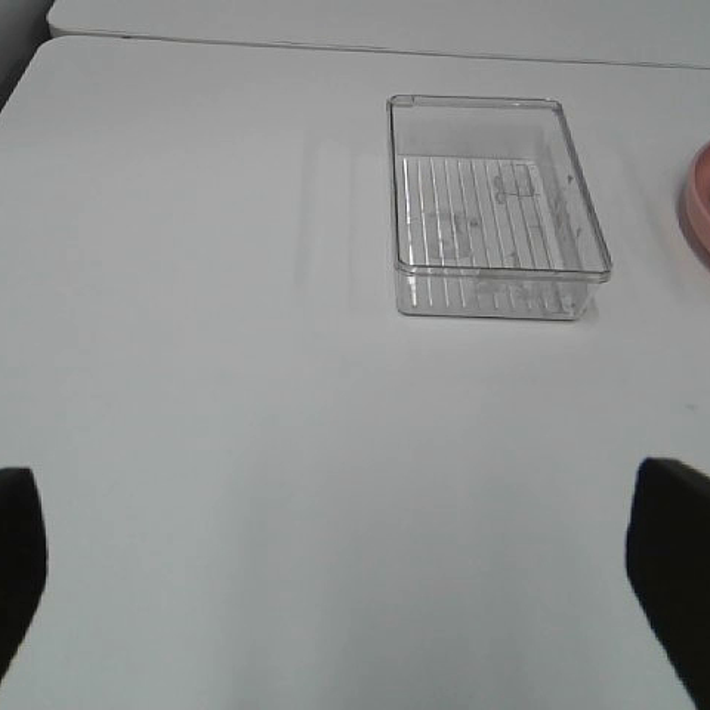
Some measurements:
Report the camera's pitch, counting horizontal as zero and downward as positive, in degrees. about 51 deg
